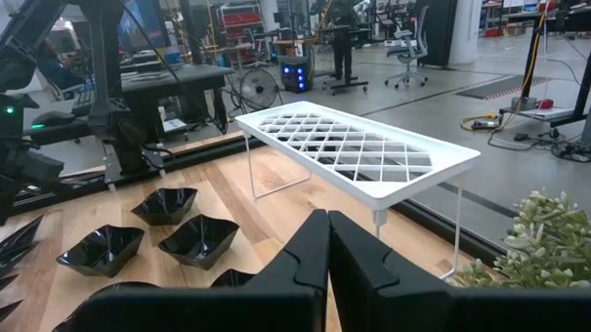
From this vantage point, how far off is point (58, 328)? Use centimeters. 32.8 cm
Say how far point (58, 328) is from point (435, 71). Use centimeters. 491.4 cm
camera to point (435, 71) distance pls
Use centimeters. 444.8 cm
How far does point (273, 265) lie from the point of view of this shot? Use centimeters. 6.7 cm
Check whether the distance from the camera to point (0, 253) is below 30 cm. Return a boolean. false
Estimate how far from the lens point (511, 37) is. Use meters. 4.657 m
